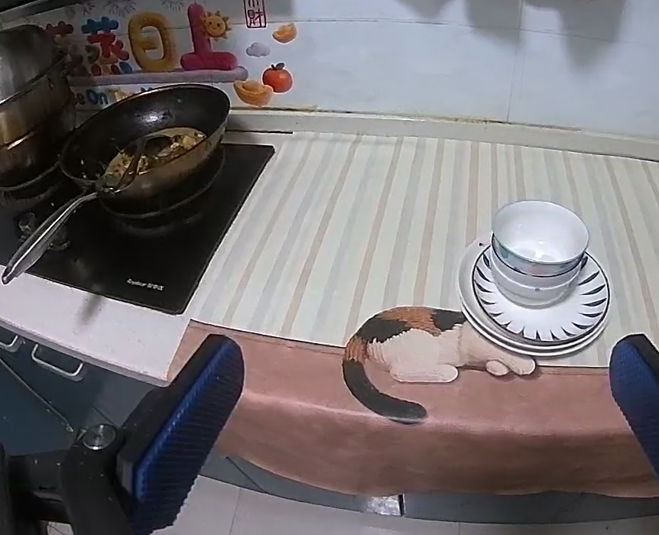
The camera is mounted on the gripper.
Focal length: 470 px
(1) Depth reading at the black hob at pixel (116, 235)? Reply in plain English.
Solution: That's 30.4 inches.
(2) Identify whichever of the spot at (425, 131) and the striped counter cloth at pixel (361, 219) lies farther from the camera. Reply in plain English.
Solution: That's the spot at (425, 131).
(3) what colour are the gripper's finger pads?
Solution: Dark blue
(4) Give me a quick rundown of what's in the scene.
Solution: It's a kitchen counter with a pan of food on a black cooktop at the left and a stack of bowls and plates at the right. A striped cover with a sleeping cat design and a brownish-pink border lies over the counter. Colourful stickers decorate the wall behind, and two gripper fingers show at the bottom.
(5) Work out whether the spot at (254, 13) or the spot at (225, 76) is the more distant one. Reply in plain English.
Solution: The spot at (225, 76), it's more distant.
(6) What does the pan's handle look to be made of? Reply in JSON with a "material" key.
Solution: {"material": "metal"}
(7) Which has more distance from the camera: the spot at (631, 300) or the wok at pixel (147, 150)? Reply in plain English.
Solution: It would be the wok at pixel (147, 150).
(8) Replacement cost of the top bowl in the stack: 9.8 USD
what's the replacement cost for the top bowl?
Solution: 9.8 USD
